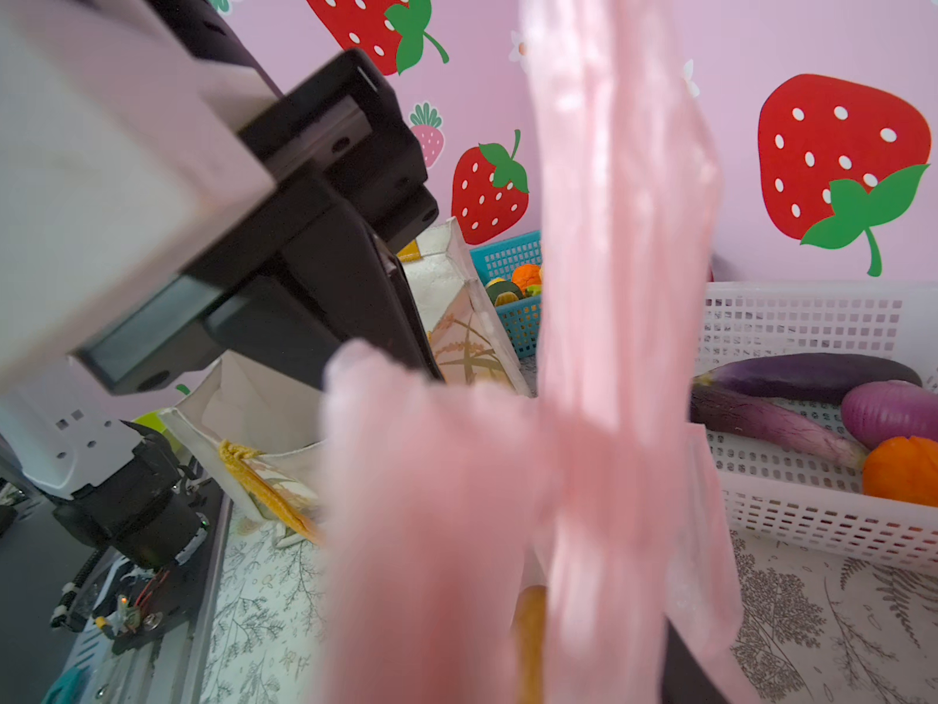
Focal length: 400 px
**Question:** If you covered the half of the photo that doesn't show the purple onion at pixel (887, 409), which half would stay visible, right or left?
a. left
b. right
**Answer:** b

**Question:** As seen from the camera, a string stretched from the gripper to the purple onion would run in which direction, right or left?
a. left
b. right
**Answer:** b

